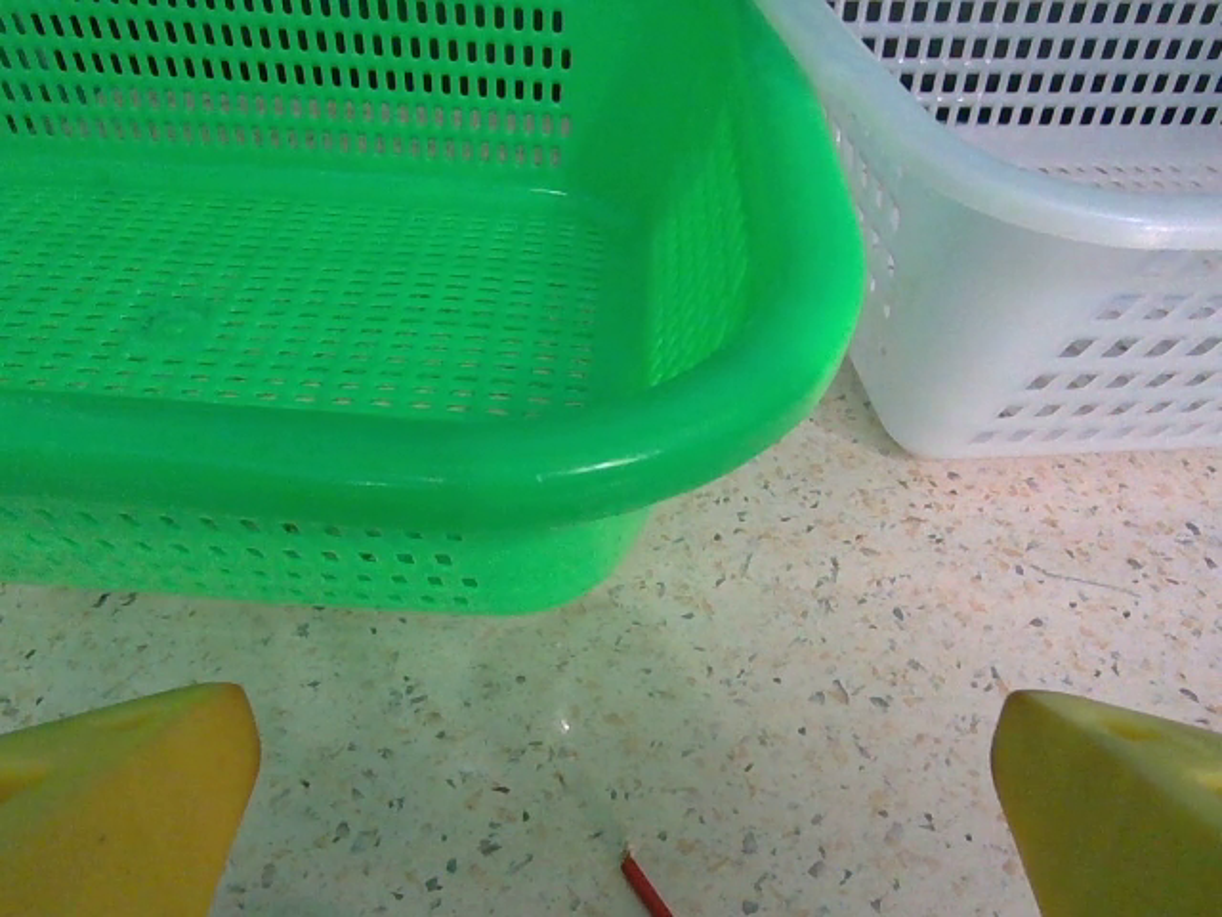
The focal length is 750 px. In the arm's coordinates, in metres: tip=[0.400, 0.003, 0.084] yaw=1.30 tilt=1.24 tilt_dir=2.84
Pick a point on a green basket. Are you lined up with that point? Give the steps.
Green basket: pixel (392, 295)
Where the gripper would land if it went straight down: (598, 887)
Gap right in the picture ≈ -0.078 m
Gap up in the picture ≈ 0.184 m
Picture right, in the arm's axes = (cos(yaw), sin(yaw)) = (cos(1.30), sin(1.30)) = (0.267, 0.964)
Picture up, in the arm's axes = (-sin(yaw), cos(yaw)) = (-0.964, 0.267)
Move = gap right × picture right + gap up × picture up = -0.078 × (0.267, 0.964) + 0.184 × (-0.964, 0.267) = (-0.198, -0.026) m
New position = tip + move = (0.400, 0.003) + (-0.198, -0.026) = (0.202, -0.023) m
Length of the move = √((-0.198)² + (-0.026)²) = 0.200 m
Lined up (within 0.02 m)? 0.200 ≥ 0.02, so no
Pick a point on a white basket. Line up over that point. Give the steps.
White basket: pixel (1028, 142)
Where the gripper would land if it went straight down: (598, 887)
Gap right in the picture ≈ 0.196 m
Gap up in the picture ≈ 0.313 m
Picture right, in the arm's axes = (cos(yaw), sin(yaw)) = (cos(1.30), sin(1.30)) = (0.267, 0.964)
Picture up, in the arm's axes = (-sin(yaw), cos(yaw)) = (-0.964, 0.267)
Move = gap right × picture right + gap up × picture up = 0.196 × (0.267, 0.964) + 0.313 × (-0.964, 0.267) = (-0.249, 0.273) m
New position = tip + move = (0.400, 0.003) + (-0.249, 0.273) = (0.151, 0.276) m
Length of the move = √((-0.249)² + 0.273²) = 0.369 m
Lined up to begin with (within 0.02 m)? 0.369 ≥ 0.02, so no
